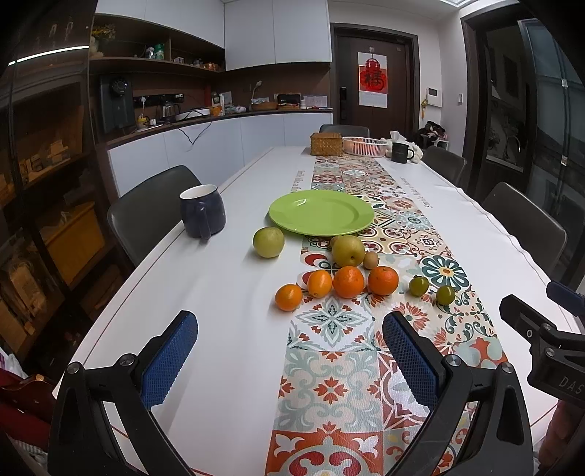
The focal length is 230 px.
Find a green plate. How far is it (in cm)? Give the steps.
Pixel: (305, 212)
Edges: (269, 209), (373, 216)
Span in pixels = sqrt((373 - 269)^2 + (216 - 209)^2) = 104 px
True span: about 21.5 cm
Depth = focal length * true span / span in pixels = 230 * 21.5 / 104 = 47.5 cm
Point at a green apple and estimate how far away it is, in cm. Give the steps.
Pixel: (269, 240)
Edges: (253, 242), (284, 242)
Span in pixels = 284 - 253 = 31 px
True span: about 4.7 cm
Depth = focal length * true span / span in pixels = 230 * 4.7 / 31 = 34.9 cm
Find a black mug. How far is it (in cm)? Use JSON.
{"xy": [202, 204], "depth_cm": 38.2}
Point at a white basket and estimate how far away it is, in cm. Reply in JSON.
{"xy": [356, 146], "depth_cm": 102.0}
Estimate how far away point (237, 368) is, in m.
0.205
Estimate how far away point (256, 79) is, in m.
1.864
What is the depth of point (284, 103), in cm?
192.9
